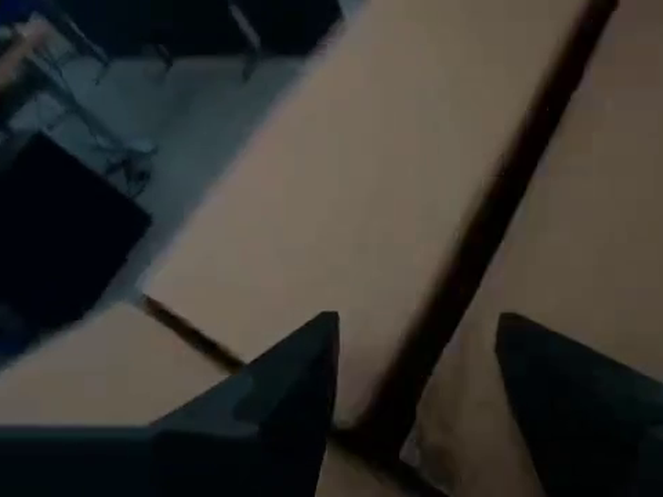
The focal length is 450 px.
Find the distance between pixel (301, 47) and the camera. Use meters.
2.056 m
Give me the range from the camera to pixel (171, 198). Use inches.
77.7 in
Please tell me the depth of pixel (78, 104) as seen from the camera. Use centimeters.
228.1 cm
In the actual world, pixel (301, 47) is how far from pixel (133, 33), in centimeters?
118.4 cm
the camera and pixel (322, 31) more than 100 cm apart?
yep
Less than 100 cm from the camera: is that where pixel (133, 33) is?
nope
